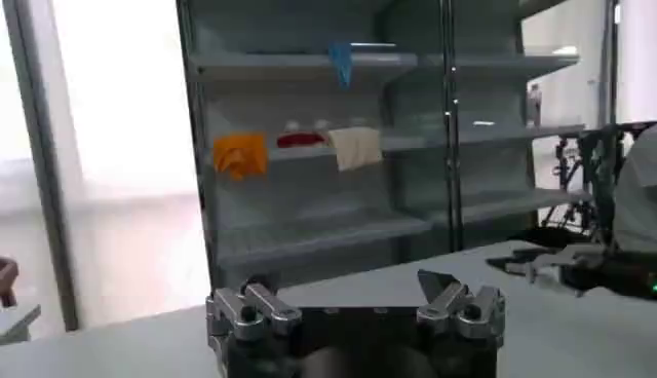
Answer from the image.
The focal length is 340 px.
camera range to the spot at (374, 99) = 175 cm
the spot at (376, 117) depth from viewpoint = 176 cm
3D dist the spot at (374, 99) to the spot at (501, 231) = 107 cm
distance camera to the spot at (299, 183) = 164 cm
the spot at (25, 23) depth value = 146 cm
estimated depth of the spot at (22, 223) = 153 cm
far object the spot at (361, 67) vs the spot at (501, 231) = The spot at (501, 231)
